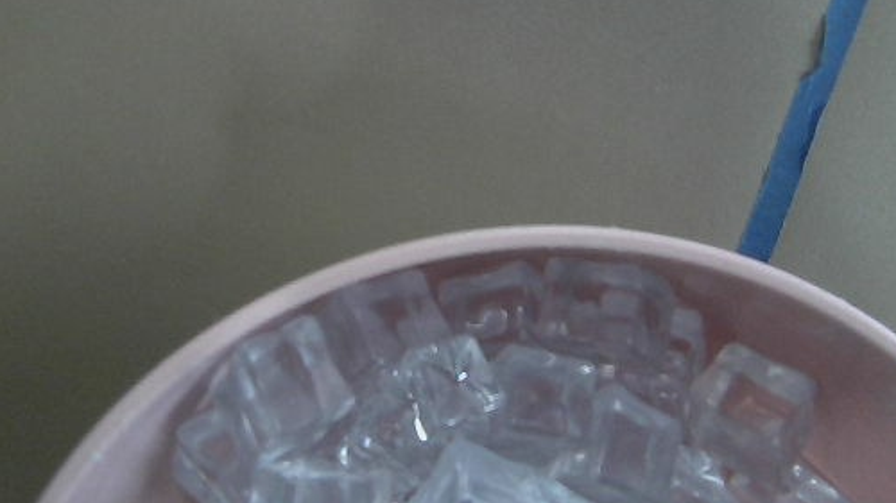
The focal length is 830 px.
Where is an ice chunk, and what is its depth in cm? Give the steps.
Pixel: (285, 385)
Endpoints: (234, 414), (333, 365)
Apparent size = sqrt((333 - 234)^2 + (414 - 365)^2) = 110 px
Real size ≈ 2.3 cm
Distance from the camera = focal length * real size / apparent size = 830 * 2.3 / 110 = 17.4 cm
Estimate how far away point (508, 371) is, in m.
0.184
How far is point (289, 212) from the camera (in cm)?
23.1
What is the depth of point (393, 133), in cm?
23.0
